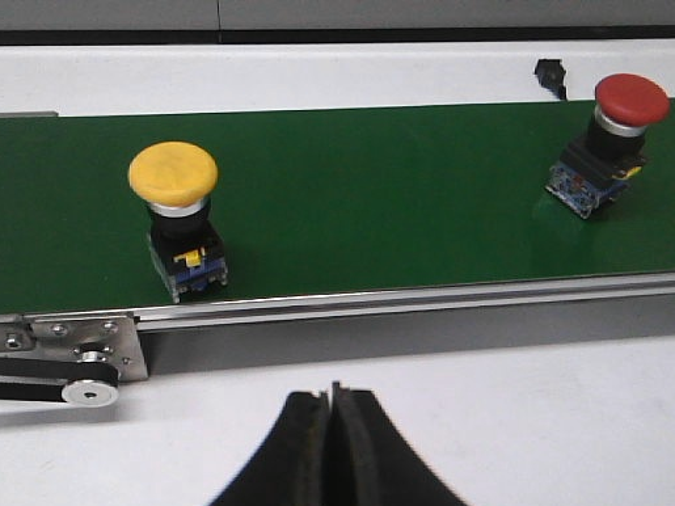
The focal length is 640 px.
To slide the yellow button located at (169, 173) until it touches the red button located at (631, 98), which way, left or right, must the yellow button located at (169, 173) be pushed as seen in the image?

right

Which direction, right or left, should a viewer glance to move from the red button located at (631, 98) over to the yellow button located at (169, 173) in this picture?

left

